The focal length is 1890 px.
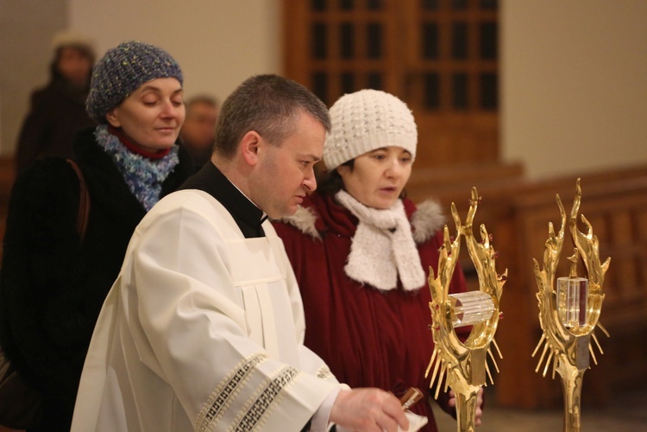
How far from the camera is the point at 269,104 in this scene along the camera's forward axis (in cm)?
416

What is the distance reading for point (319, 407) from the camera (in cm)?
377

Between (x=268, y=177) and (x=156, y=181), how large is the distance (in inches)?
44.4

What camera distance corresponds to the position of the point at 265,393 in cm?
377

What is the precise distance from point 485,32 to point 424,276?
49.6ft

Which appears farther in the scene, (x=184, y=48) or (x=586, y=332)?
(x=184, y=48)

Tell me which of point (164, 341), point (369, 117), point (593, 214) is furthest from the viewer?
point (593, 214)

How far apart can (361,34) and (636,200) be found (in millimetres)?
8358

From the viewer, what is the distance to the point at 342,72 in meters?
20.3

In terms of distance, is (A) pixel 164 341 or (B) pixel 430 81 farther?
(B) pixel 430 81

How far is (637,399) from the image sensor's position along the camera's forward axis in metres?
11.7

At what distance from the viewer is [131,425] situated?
13.6 ft

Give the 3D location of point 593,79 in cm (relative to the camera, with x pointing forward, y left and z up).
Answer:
(1973, -283, 143)

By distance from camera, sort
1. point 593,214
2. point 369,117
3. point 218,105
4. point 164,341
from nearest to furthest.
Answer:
point 164,341, point 369,117, point 593,214, point 218,105

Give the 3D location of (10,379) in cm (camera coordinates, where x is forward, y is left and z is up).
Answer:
(500, 83, -43)

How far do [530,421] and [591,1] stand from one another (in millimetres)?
9635

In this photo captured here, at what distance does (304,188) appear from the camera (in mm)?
4238

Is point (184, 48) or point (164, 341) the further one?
point (184, 48)

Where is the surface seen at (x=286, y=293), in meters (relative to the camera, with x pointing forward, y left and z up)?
(4.43, 0.09, -0.18)

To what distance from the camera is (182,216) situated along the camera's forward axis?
13.0 ft

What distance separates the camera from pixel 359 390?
3758 mm

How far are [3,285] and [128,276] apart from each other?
3.81 ft

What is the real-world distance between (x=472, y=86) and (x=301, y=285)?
15305mm
